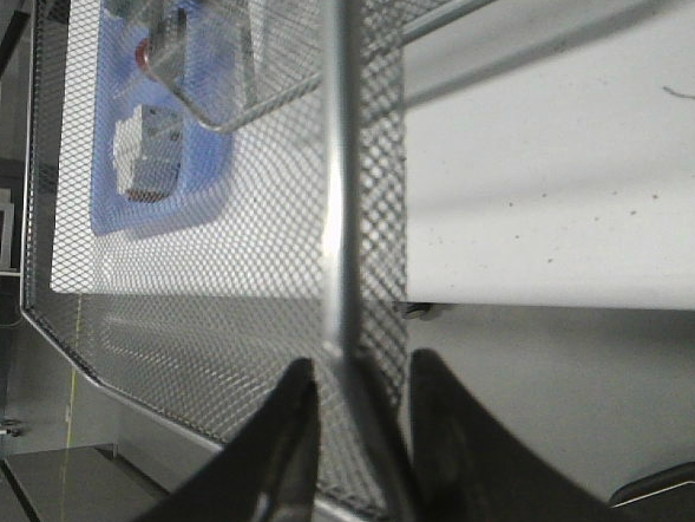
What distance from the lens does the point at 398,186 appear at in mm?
90

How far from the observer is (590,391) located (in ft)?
3.275

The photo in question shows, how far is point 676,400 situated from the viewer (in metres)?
0.873

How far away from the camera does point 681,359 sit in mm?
867

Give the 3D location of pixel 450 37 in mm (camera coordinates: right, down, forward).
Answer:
(43, -93, 240)

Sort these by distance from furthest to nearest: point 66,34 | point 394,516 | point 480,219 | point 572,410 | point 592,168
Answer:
point 572,410, point 66,34, point 480,219, point 592,168, point 394,516

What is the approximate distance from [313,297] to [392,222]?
0.525ft

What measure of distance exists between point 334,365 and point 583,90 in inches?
6.16

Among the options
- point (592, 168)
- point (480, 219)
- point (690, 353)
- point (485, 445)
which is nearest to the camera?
point (485, 445)

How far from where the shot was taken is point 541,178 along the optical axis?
203 millimetres

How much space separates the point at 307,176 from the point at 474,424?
0.630 feet

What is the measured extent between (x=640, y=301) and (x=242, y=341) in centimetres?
15.7

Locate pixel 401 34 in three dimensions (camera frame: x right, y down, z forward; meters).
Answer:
(0.009, -0.037, 0.094)

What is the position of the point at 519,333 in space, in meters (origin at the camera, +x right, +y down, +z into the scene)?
(0.333, 0.140, 1.125)

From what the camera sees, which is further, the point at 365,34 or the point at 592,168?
the point at 592,168

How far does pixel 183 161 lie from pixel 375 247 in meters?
0.272

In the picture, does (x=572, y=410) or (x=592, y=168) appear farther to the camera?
(x=572, y=410)

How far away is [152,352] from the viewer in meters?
0.281

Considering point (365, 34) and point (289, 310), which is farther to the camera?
point (289, 310)

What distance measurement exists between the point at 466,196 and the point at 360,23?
157 mm

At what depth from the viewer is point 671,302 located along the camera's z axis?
171 millimetres

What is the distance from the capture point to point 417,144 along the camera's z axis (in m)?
0.253

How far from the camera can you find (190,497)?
69 mm
